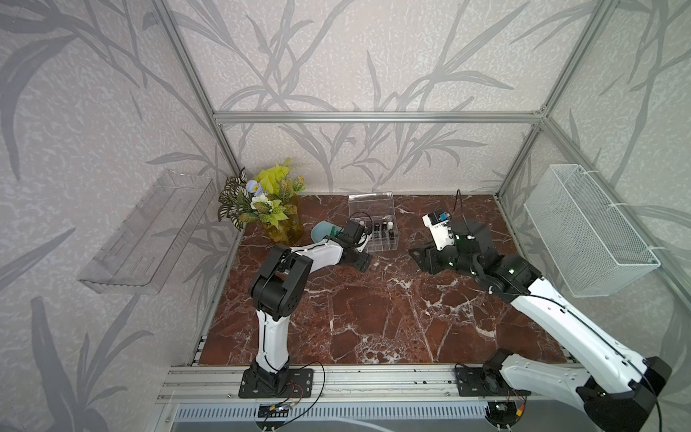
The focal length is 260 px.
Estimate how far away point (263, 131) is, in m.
1.028
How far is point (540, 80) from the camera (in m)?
0.883
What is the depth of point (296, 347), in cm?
81.5
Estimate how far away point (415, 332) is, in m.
0.845
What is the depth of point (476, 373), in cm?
76.2
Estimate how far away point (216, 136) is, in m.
0.996
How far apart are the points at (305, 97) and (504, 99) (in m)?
0.703
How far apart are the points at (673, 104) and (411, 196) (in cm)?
80.3
